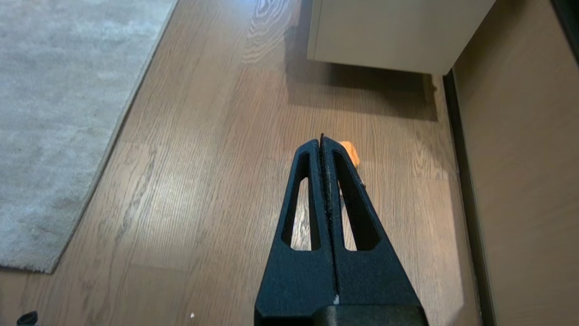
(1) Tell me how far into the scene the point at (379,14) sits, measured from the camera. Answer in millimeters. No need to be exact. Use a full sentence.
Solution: The point at (379,14) lies at roughly 716 mm from the camera.
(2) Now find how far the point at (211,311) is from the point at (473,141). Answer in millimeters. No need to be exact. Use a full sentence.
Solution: In the real scene, the point at (473,141) and the point at (211,311) are separated by 722 mm, point to point.
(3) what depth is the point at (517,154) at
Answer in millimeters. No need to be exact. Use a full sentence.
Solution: In camera coordinates, the point at (517,154) has a depth of 618 mm.
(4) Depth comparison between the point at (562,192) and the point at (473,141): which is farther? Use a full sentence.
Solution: Of the point at (562,192) and the point at (473,141), the camera is farther from the point at (473,141).
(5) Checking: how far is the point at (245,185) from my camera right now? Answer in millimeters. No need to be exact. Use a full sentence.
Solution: The point at (245,185) has a depth from the camera of 789 mm.
